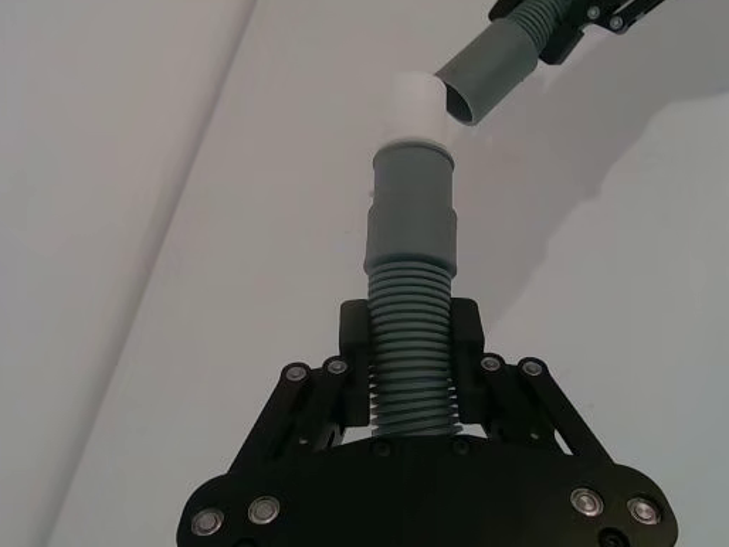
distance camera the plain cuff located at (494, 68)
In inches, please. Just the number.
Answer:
6.8
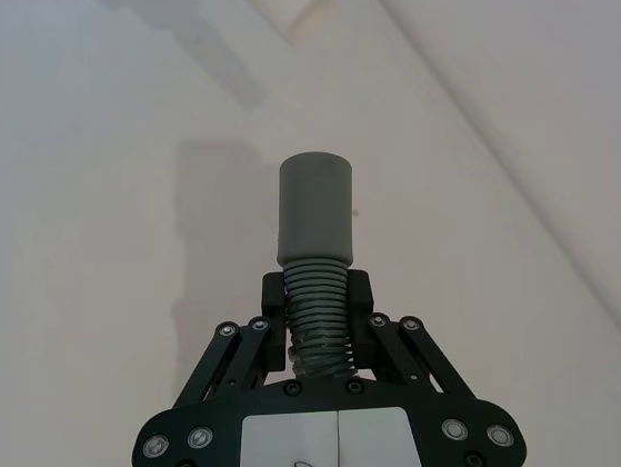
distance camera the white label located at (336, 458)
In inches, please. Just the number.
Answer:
3.8
